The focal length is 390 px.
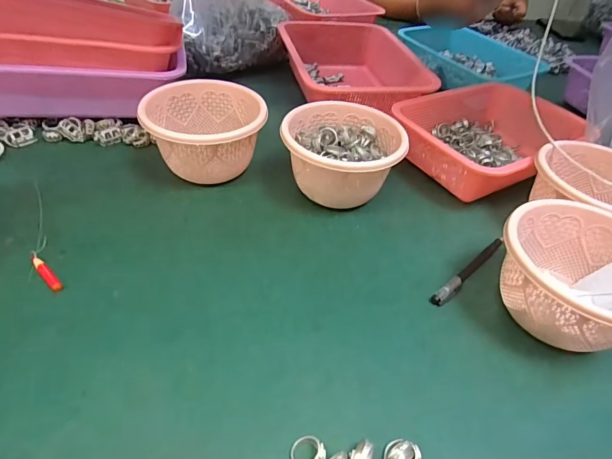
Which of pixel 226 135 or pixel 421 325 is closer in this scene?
pixel 421 325

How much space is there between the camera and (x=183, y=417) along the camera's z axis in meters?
0.300

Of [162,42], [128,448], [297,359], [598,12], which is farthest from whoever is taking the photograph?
[598,12]

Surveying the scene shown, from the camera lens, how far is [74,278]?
15.17 inches

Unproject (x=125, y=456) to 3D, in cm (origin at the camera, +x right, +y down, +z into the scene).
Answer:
(-12.7, 16.0, 27.8)

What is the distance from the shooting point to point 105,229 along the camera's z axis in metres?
0.445

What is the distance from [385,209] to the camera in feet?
1.644

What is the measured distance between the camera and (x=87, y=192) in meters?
0.489

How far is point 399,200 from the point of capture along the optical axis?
20.31 inches

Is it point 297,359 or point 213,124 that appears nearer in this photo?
point 297,359

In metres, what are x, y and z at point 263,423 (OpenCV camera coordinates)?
(-0.032, 0.149, 0.300)

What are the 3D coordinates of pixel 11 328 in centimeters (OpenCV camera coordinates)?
(-25.6, 8.7, 34.7)

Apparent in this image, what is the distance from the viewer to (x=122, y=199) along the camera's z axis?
19.14 inches

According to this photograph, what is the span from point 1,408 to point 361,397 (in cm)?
27.4

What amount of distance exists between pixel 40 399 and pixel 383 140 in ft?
1.462

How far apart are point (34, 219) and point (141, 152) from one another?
161 mm

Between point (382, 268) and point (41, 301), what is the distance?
13.15 inches

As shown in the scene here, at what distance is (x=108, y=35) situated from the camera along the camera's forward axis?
53.8 cm

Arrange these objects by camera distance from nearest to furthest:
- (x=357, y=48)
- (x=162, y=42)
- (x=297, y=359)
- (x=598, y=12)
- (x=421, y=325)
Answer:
(x=297, y=359), (x=421, y=325), (x=162, y=42), (x=357, y=48), (x=598, y=12)

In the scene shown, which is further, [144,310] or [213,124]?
[213,124]

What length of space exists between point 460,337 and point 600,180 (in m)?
0.315

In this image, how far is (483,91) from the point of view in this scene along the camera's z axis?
2.176ft

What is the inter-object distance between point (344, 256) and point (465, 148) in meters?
0.278
